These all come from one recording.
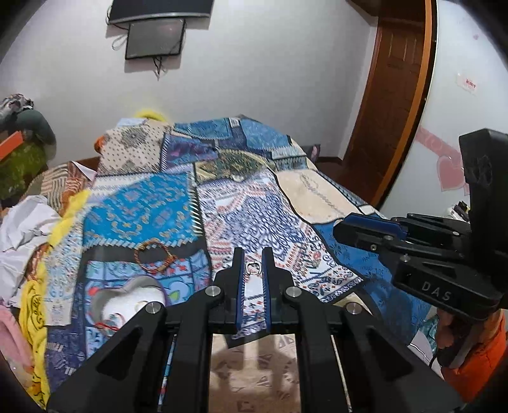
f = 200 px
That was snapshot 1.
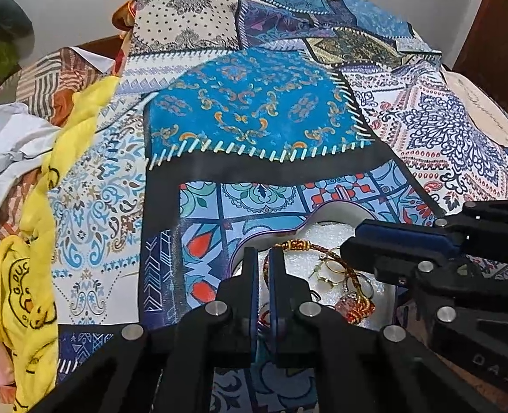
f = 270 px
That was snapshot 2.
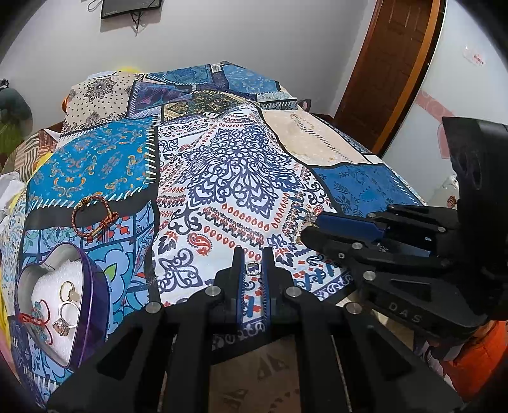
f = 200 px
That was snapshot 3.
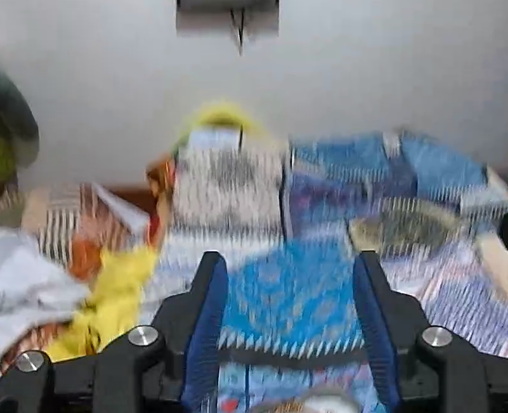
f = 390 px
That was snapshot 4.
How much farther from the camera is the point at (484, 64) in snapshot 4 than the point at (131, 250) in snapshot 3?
55.7 inches.
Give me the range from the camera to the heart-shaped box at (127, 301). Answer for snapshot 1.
~6.7 inches.
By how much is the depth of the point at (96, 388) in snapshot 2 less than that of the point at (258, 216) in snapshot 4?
27.7 inches.
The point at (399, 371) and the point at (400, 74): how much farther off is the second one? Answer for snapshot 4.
~59.3 inches.
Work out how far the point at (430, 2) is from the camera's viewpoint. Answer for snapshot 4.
~55.9 inches.
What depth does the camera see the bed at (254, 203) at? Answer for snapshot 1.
~12.7 inches.
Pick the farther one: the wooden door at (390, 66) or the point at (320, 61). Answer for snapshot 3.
The point at (320, 61).
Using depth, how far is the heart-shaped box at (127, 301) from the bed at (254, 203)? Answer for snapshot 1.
~9.5 inches.
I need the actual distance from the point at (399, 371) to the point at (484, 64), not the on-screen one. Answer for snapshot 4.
~77.5 inches.
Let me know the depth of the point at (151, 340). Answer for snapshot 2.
~2.8 inches.
